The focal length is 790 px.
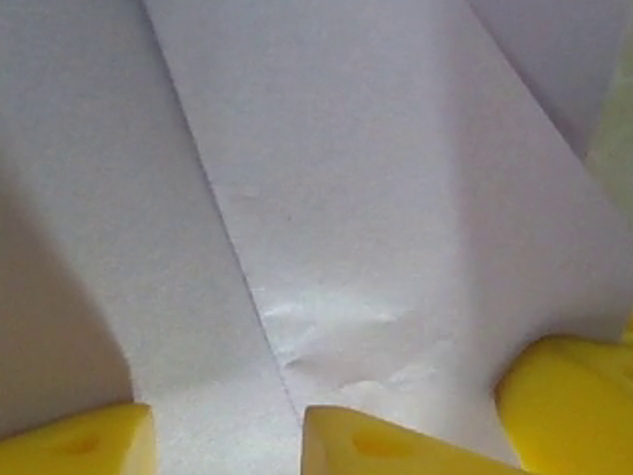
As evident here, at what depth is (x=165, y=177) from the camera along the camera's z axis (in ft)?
0.260

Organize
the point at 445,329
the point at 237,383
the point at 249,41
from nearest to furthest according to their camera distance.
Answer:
the point at 249,41 < the point at 237,383 < the point at 445,329

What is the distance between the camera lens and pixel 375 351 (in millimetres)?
120

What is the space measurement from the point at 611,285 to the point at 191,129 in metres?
0.078

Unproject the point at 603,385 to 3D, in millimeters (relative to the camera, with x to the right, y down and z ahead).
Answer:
(37, 19, 111)

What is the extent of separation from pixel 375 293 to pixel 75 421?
0.153 ft

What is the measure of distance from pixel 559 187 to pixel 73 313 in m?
0.088

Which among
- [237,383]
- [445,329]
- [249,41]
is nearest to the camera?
[249,41]

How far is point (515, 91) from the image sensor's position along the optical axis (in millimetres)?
117

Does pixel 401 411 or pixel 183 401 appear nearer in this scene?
pixel 183 401

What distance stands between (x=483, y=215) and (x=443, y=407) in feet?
0.113

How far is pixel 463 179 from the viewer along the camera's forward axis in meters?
0.117

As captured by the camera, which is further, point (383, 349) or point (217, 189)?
point (383, 349)

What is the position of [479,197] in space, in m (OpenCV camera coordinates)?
(0.024, -0.006, 0.122)

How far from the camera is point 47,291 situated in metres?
0.076

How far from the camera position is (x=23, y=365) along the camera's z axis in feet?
0.254

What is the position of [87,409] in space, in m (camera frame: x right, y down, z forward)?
(-0.025, 0.019, 0.086)

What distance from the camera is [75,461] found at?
0.246ft

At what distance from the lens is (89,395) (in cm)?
8.6

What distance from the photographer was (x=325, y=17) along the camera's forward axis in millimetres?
85

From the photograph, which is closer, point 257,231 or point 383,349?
point 257,231
